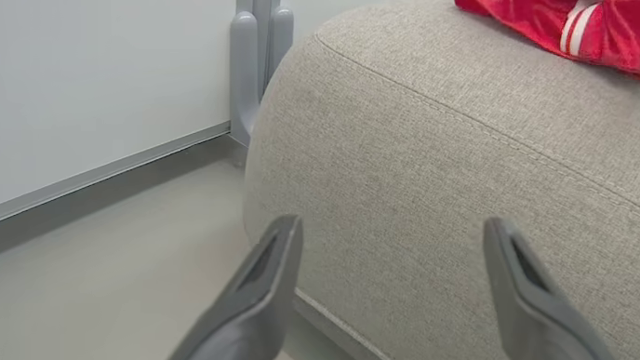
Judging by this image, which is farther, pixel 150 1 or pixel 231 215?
pixel 231 215

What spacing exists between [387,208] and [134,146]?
39.7 centimetres

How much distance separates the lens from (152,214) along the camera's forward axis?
0.618 meters

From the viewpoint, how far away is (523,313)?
0.249 ft

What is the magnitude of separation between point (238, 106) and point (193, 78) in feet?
0.268

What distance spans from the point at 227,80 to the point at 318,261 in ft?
1.207

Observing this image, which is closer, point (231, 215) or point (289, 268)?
point (289, 268)

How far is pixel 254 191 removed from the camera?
41.1cm

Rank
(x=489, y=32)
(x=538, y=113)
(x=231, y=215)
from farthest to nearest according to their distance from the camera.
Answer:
1. (x=231, y=215)
2. (x=489, y=32)
3. (x=538, y=113)

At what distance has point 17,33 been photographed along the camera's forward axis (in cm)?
43.6

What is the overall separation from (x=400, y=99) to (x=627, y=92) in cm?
15.3

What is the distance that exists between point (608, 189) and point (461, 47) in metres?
0.143

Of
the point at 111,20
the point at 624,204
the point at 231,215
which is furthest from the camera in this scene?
the point at 231,215

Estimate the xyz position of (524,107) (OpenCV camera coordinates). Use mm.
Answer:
(129, -46, 276)

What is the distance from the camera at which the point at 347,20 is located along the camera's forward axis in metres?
0.369

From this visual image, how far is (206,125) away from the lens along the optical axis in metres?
0.665

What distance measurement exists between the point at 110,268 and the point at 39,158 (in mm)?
138

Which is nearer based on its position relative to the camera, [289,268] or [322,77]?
[289,268]

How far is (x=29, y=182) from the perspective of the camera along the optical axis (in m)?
0.510

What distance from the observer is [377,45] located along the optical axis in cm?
33.3

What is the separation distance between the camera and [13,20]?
429mm

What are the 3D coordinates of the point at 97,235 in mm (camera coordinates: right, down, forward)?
(-266, 68, 578)

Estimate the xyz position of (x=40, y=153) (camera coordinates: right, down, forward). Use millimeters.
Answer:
(-287, -26, 506)
